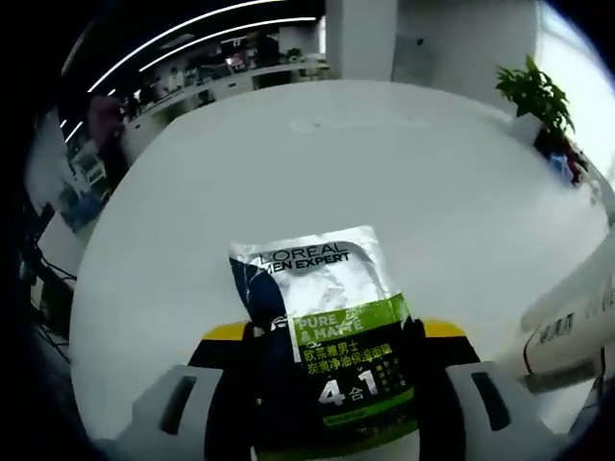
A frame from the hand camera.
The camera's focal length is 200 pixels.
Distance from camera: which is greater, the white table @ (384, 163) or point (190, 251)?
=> The white table @ (384, 163) sits farther back.
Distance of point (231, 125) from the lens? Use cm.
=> Approximately 35.6 cm.
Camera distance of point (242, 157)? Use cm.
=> It's about 25.3 cm away.
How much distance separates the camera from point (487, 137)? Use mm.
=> Looks like 353 mm.
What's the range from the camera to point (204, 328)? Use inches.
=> Maybe 4.6 in.
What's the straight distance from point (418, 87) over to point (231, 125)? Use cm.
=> It comes to 89.2 cm.
